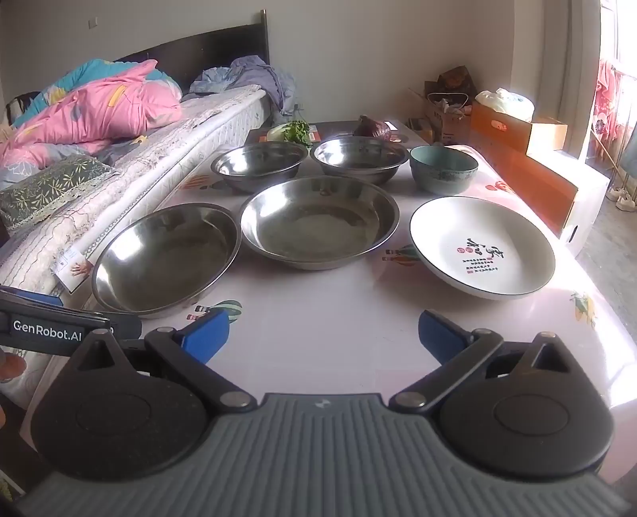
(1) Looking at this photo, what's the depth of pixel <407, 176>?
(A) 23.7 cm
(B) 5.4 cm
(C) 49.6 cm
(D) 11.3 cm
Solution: (C) 49.6 cm
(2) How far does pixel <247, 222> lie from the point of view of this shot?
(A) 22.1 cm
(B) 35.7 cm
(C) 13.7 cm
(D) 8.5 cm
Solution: (B) 35.7 cm
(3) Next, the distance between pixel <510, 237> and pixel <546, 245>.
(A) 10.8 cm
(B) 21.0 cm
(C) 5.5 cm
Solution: (C) 5.5 cm
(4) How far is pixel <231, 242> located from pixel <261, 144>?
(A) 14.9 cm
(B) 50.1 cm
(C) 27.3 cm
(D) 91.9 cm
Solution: (C) 27.3 cm
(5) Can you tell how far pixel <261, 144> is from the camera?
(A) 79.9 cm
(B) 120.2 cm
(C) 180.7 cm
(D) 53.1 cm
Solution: (D) 53.1 cm
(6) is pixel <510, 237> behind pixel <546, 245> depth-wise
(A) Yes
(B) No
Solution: (A) Yes
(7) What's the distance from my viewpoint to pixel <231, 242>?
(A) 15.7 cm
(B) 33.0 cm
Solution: (B) 33.0 cm
